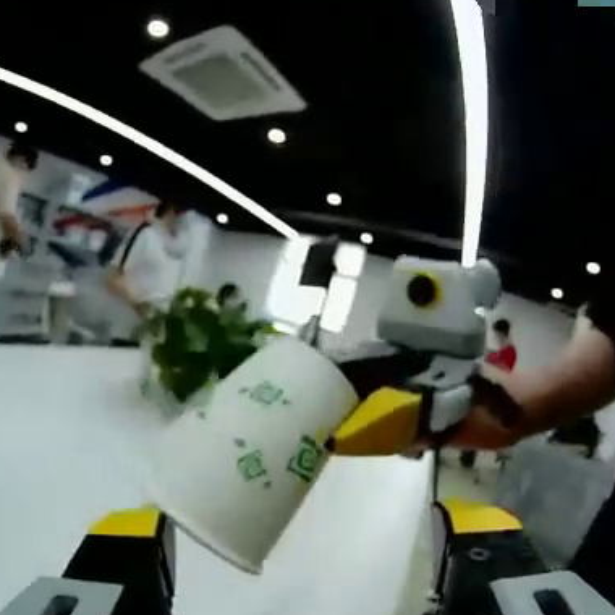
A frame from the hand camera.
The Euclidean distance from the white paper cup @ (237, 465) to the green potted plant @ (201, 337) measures 627 mm.
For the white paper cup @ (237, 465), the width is 52 mm.
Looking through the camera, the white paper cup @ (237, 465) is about 112 mm away.
